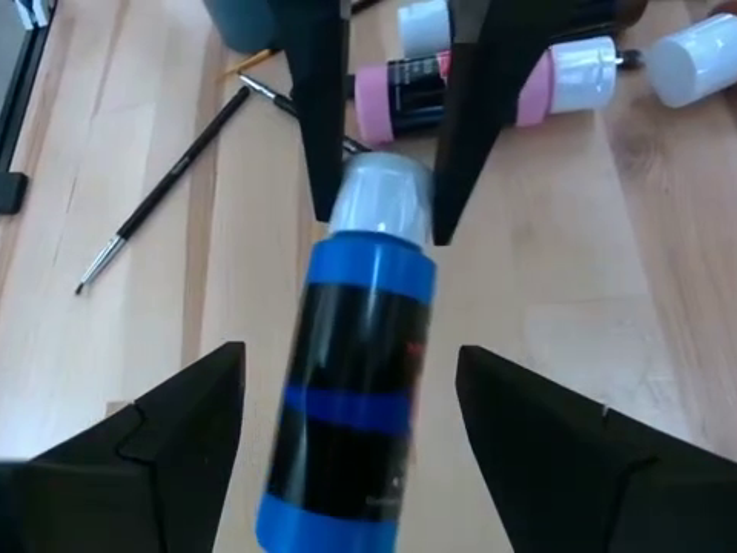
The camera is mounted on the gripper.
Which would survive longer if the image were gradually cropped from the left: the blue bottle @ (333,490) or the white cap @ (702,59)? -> The white cap.
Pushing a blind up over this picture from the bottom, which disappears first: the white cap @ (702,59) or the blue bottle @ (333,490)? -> The blue bottle.
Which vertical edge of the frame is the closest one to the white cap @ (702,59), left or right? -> Right.
